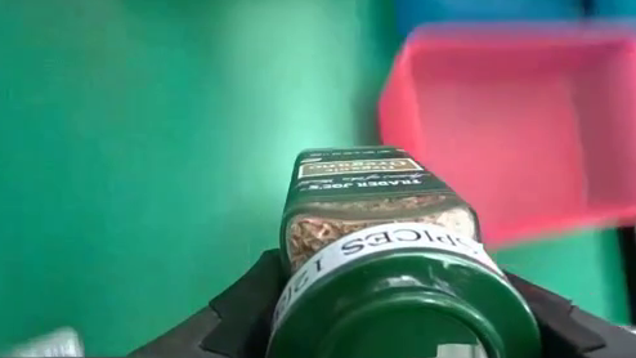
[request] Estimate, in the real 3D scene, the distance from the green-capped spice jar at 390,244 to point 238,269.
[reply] 22.6 centimeters
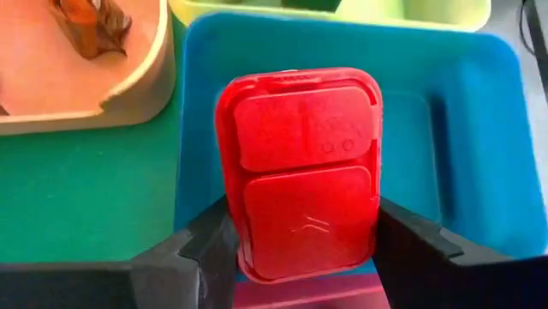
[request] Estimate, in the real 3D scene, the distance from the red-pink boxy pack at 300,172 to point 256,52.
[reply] 11.9 centimeters
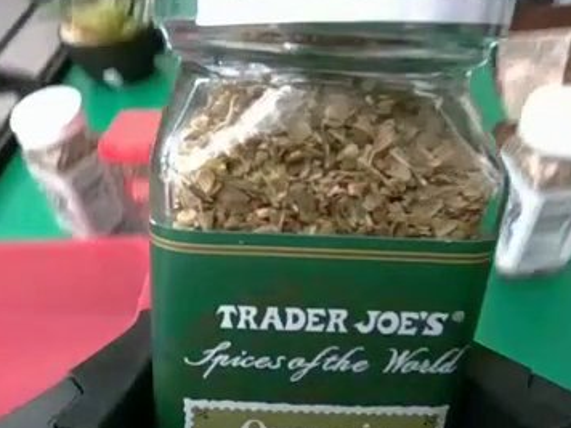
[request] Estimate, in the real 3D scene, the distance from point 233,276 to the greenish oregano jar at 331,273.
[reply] 1.1 centimeters
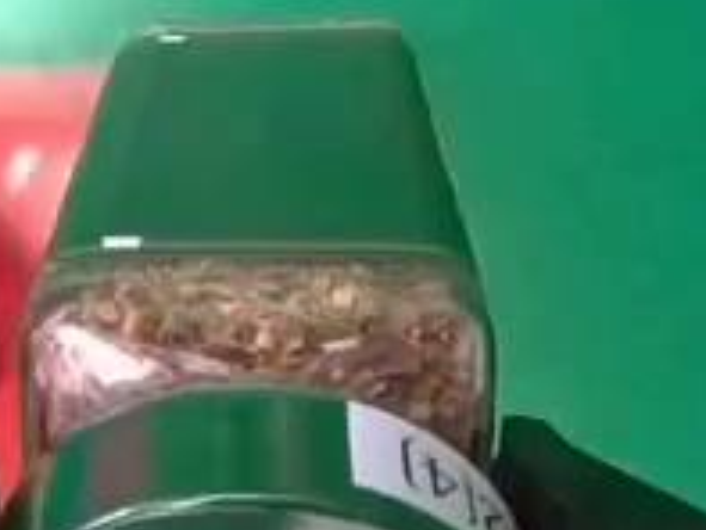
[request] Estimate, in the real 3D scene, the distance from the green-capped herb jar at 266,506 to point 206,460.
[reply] 0.7 centimeters
